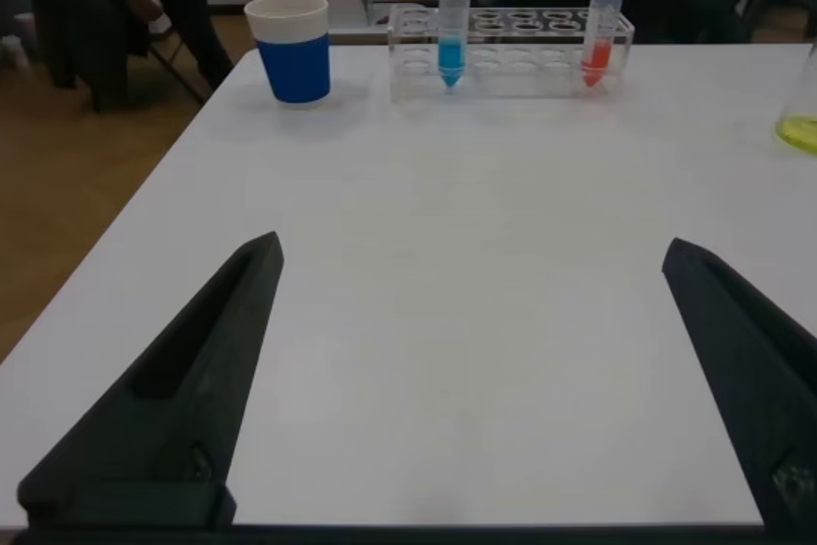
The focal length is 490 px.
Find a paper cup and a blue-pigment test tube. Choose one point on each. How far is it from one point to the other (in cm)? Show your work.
Paper cup: pixel (289, 21), depth ≈ 43.4 cm
Blue-pigment test tube: pixel (454, 53), depth ≈ 47.8 cm
Difference across the image ≈ 15.0 cm
Depth difference = 47.8 - 43.4 = 4.4 cm
Total distance = √(difference across the image² + depth difference²) = √(15.0² + 4.4²) = 15.6 cm
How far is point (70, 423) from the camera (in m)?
0.25
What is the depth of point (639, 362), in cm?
27.7
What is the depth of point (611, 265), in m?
0.33
